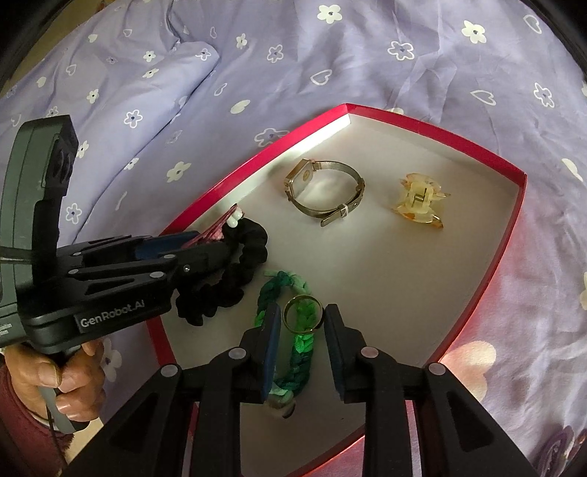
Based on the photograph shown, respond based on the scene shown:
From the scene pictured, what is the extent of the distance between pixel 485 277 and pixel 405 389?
0.080 m

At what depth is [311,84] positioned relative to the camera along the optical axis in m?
0.295

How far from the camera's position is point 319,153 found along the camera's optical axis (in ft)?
0.735

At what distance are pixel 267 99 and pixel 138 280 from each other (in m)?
0.338

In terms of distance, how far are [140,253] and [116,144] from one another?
0.414m

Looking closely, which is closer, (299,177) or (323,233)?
(323,233)

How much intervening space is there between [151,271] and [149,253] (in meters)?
0.053

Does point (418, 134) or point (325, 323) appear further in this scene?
point (418, 134)

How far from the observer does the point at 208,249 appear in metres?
0.145

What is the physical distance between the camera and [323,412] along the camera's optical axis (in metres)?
0.093

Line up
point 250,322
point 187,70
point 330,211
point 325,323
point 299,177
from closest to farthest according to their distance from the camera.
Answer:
1. point 325,323
2. point 250,322
3. point 330,211
4. point 299,177
5. point 187,70

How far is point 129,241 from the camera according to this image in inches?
5.66

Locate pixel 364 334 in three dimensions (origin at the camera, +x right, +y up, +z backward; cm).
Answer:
(4.0, -5.3, -11.5)

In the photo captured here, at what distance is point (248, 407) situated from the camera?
4.15 inches

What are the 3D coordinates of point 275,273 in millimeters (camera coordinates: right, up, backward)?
(-12, -23, -149)

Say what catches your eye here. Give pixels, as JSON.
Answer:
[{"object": "matching pillow", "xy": [120, 90]}]

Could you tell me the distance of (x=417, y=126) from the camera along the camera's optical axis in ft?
0.585

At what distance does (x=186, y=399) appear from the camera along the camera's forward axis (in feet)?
0.193
